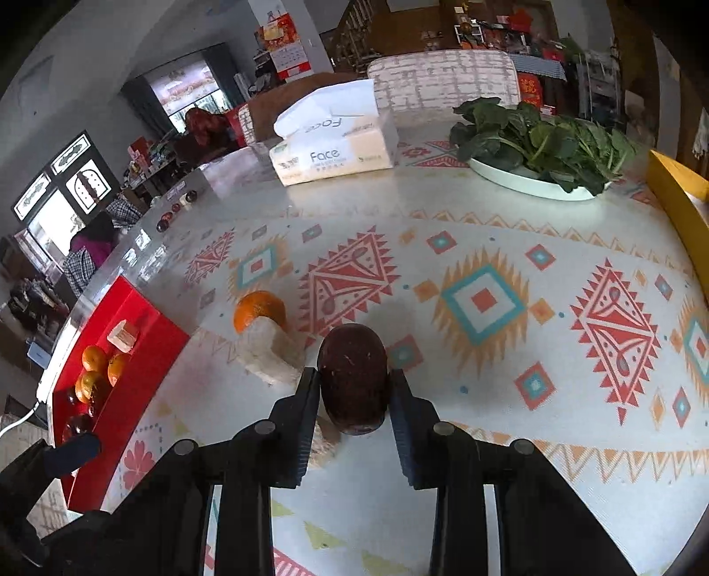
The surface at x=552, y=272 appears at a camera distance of 0.136 m.
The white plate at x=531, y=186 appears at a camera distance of 0.169 m.
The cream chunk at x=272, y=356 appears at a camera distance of 0.130 m.
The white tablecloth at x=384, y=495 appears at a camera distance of 0.099 m.
